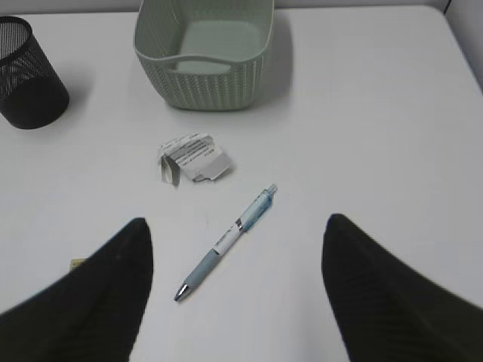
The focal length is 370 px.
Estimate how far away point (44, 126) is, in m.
0.444
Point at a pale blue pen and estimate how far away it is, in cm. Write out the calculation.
Pixel: (262, 203)
Edge pixels: (175, 300), (276, 187)
Size in pixels = sqrt((276 - 175)^2 + (300 - 187)^2) = 152 px
Real size ≈ 14.5 cm
Distance = focal length * real size / size in pixels = 370 * 14.5 / 152 = 35.3 cm
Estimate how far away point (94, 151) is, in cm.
42.0
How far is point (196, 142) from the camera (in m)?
0.369
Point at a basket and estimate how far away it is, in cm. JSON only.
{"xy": [179, 41], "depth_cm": 51.4}
